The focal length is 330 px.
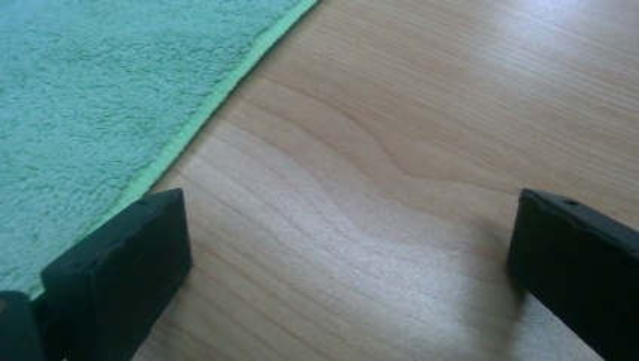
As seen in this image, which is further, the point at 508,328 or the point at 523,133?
the point at 523,133

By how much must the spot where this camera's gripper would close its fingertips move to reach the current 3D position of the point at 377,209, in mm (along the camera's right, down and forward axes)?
(10, 3, -10)

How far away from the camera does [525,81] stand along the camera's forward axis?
0.13 metres

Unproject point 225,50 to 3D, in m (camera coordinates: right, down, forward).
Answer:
(-0.037, -0.051, 0.129)

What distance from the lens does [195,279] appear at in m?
0.09

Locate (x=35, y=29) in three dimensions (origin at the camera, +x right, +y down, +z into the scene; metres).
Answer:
(-0.122, -0.065, 0.140)

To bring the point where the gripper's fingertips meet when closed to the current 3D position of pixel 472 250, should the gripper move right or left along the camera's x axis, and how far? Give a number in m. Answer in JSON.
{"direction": "right", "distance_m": 0.037}

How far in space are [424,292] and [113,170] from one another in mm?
106

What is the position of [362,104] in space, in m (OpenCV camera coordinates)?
(0.016, -0.028, 0.121)

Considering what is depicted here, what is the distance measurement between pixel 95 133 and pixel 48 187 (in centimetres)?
2.3

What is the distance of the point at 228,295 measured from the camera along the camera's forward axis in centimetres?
9.2

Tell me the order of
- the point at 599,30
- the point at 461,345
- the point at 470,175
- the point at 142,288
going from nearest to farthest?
the point at 142,288, the point at 461,345, the point at 470,175, the point at 599,30

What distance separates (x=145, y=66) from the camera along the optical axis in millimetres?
130

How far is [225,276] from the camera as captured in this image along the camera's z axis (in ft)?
0.31

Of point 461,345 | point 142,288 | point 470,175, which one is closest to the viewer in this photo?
point 142,288

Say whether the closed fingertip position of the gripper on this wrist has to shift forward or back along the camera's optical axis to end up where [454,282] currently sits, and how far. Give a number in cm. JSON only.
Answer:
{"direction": "back", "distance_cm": 1.9}

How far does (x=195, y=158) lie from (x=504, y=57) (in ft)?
0.41

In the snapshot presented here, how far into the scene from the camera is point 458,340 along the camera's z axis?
0.283 ft

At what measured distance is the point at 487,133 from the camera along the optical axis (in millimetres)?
115

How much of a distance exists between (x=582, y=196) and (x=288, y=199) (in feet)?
0.31

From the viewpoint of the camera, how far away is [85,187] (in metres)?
0.11

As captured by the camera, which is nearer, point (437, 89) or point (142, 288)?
point (142, 288)

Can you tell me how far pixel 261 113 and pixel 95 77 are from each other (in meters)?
0.07

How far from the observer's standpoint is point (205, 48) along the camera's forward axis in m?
0.13

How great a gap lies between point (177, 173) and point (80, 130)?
0.04 metres

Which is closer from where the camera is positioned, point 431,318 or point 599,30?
point 431,318

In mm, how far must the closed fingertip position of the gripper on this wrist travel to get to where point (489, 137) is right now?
55
